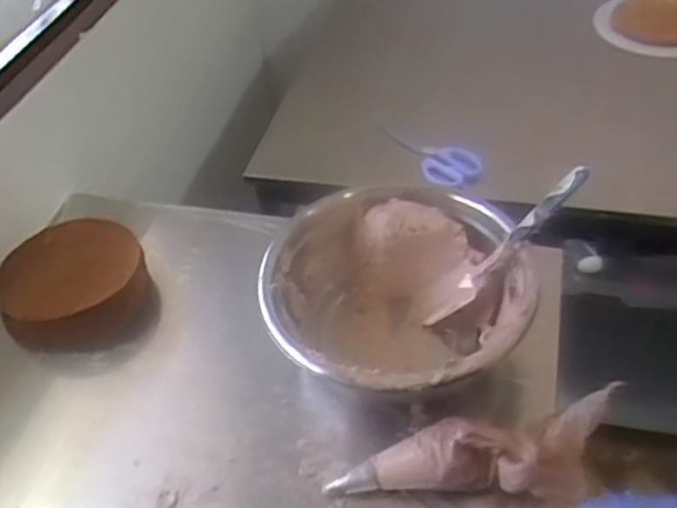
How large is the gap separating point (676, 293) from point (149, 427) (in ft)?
2.68

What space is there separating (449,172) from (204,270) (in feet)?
1.21

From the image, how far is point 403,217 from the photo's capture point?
0.78 m

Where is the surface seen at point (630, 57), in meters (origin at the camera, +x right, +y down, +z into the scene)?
(0.523, -0.351, 1.250)

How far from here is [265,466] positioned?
2.234 feet

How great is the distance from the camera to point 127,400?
0.75 meters

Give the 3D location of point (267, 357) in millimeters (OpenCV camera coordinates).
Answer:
(-78, 114, 764)

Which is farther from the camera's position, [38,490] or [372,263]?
[372,263]

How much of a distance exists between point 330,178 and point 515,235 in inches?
32.65

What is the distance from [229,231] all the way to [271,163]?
1.965 ft

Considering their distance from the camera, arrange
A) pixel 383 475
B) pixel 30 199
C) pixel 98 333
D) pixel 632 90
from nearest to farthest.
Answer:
1. pixel 383 475
2. pixel 98 333
3. pixel 30 199
4. pixel 632 90

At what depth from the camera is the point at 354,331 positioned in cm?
79.3

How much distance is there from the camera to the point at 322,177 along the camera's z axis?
149.6 cm

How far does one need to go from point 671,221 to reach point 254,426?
1.916 feet

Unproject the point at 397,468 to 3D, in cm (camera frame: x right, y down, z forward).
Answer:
(5.3, 19.5, 63.5)

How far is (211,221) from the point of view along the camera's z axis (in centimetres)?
94.1

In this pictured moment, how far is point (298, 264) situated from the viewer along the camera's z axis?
79.5cm

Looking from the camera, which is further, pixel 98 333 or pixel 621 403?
pixel 621 403

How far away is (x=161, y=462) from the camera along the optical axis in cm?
69.1

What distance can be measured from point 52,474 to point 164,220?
1.235ft

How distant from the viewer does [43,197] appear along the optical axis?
1.05m

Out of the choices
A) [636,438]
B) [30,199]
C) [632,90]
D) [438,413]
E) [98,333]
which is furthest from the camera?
[636,438]
